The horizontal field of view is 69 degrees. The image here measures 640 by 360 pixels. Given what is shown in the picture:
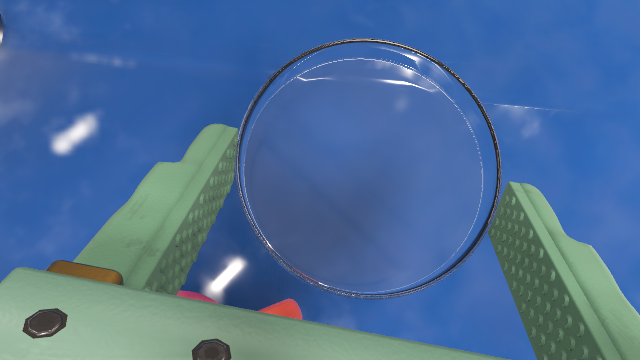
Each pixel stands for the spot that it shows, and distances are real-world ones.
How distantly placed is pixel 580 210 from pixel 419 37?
0.528 feet

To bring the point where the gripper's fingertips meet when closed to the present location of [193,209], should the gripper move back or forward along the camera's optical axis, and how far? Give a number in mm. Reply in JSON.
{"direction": "back", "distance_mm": 43}

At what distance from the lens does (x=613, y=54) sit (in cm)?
34.1

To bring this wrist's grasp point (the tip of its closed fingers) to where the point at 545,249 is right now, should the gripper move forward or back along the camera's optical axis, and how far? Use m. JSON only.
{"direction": "back", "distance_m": 0.035}

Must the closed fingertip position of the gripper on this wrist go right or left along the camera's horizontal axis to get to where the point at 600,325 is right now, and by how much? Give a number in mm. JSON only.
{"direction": "right", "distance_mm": 42}

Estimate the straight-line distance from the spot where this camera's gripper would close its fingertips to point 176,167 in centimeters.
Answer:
6.2

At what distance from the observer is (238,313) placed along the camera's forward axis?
6.4cm

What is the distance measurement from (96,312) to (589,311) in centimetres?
9.4

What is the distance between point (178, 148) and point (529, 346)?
25.5 cm

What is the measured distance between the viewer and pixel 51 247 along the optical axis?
0.941 feet

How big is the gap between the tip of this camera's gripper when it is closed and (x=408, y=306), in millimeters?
165

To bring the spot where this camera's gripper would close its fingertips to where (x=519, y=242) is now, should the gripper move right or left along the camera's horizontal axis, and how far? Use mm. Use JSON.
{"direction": "right", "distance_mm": 41}

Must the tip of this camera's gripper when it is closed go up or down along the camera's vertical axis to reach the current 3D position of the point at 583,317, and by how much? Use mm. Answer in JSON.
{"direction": "down", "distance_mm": 28}

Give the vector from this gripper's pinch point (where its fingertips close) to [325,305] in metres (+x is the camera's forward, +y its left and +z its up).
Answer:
(0.137, 0.012, -0.077)

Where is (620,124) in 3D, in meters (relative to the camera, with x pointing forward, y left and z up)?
(0.329, -0.211, 0.039)

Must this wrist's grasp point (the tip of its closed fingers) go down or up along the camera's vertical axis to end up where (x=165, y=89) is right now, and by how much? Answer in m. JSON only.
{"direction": "up", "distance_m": 0.061}

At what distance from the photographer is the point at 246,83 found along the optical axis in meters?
0.319

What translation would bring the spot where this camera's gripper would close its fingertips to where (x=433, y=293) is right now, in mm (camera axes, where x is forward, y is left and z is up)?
(143, -56, -71)

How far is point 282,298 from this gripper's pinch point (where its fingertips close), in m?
0.159

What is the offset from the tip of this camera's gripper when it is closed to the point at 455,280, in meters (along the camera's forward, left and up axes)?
(0.145, -0.071, -0.063)
